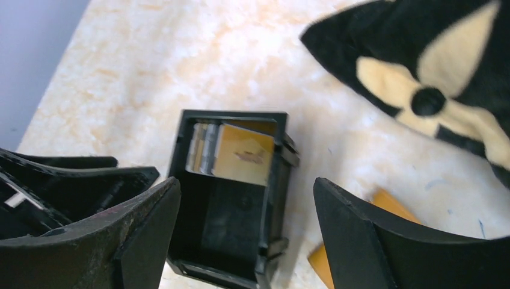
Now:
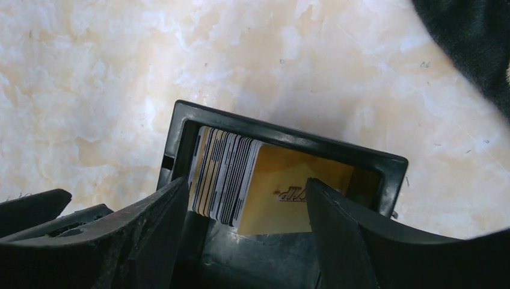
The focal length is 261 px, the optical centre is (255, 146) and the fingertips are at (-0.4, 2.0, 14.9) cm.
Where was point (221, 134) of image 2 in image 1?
[205, 125]
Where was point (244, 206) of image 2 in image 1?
[217, 161]
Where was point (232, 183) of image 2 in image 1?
[211, 150]
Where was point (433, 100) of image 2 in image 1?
[335, 102]
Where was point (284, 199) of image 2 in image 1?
[242, 159]
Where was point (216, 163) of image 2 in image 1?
[203, 141]
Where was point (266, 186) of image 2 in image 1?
[229, 149]
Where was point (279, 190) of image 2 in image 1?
[238, 152]
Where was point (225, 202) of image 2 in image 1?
[208, 162]
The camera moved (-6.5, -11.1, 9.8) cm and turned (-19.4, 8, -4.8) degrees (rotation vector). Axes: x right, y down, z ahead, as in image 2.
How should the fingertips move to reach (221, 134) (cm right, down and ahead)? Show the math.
In image 1: (205, 125)
Lens distortion: small
Without the rotation = (205, 125) rotated by (19.4, -8, 4.8) degrees = (165, 20)
Disparity in y = 20 - 134 = -114 px
Pixels from centre = 20 - 146 = -126 px
Depth = (focal length × move down - pixels from centre × move ahead) / disparity = (261 × (-11.1) - (-126) × 9.8) / (-114) = (-2897.1 - (-1234.8)) / (-114) = -1662.3 / (-114) = 14.6 cm
Right of the camera = (x - centre x) × depth / focal length = (221 - 255) × 14.6 / 261 = -1.9 cm
Down from the camera = (y - centre y) × depth / focal length = (134 - 146) × 14.6 / 261 = -0.7 cm
From the fingertips = (right, down, depth) - fingertips = (-1.9, -0.7, 14.6) - (-0.4, 2.0, 14.9) = (-1.5, -2.7, -0.3) cm
Would the fingertips close on that exact spot? no
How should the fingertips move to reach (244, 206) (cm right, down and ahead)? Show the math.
In image 1: (217, 161)
Lens distortion: small
Without the rotation = (217, 161) rotated by (19.4, -8, 4.8) degrees = (179, 64)
Disparity in y = 64 - 206 = -142 px
Pixels from centre = 64 - 146 = -82 px
Depth = (focal length × move down - pixels from centre × move ahead) / disparity = (261 × (-11.1) - (-82) × 9.8) / (-142) = (-2897.1 - (-803.6)) / (-142) = -2093.5 / (-142) = 14.7 cm
Right of the camera = (x - centre x) × depth / focal length = (244 - 255) × 14.7 / 261 = -0.6 cm
Down from the camera = (y - centre y) × depth / focal length = (206 - 146) × 14.7 / 261 = 3.4 cm
From the fingertips = (right, down, depth) - fingertips = (-0.6, 3.4, 14.7) - (-0.4, 2.0, 14.9) = (-0.2, 1.4, -0.2) cm
Would the fingertips close on that exact spot? yes
